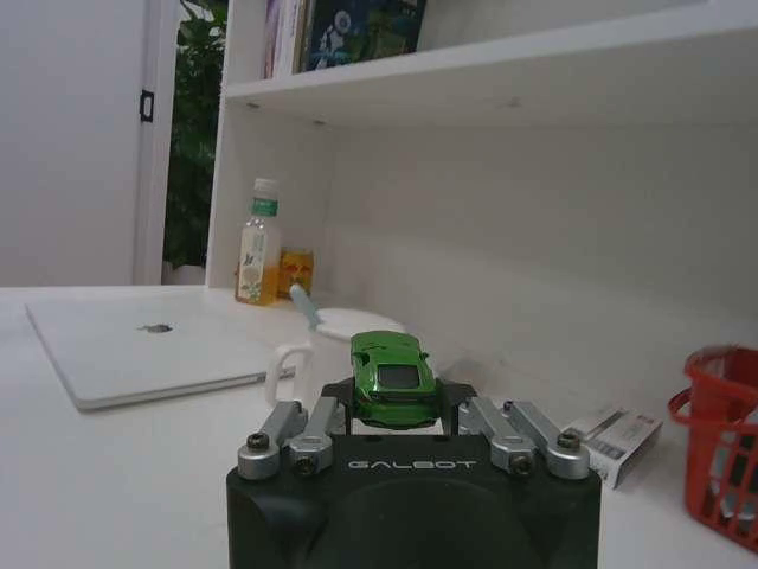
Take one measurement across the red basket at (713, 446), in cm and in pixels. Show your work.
Real size ≈ 15.2 cm
Opposite edges: (713, 347), (713, 528)
Apparent size = 528 - 347 = 181 px
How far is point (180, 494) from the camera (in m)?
0.296
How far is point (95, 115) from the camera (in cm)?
184.2
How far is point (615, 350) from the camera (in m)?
0.543
